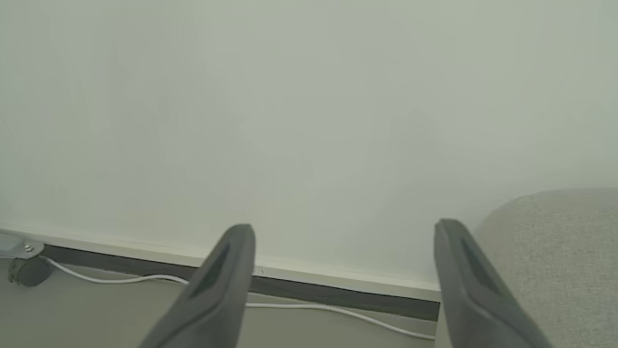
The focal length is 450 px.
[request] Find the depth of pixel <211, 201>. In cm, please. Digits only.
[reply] 68.3
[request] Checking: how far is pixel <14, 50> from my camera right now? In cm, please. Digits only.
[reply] 62.0
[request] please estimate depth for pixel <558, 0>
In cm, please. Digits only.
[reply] 38.5
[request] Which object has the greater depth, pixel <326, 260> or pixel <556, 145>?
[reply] pixel <326, 260>
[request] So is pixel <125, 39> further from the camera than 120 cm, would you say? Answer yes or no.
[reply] no
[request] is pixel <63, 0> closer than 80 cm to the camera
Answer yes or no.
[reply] yes
